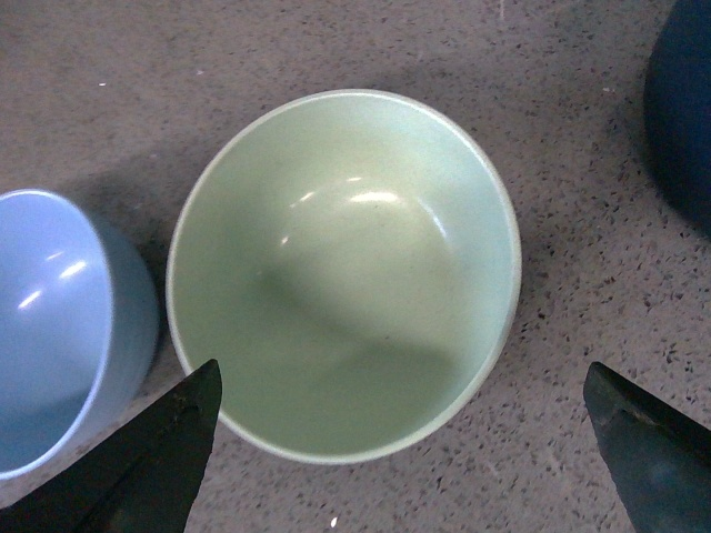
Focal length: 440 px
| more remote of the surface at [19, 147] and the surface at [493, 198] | The surface at [19, 147] |
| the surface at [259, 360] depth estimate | 193 millimetres |
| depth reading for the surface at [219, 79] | 255 millimetres |
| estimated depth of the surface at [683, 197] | 161 millimetres |
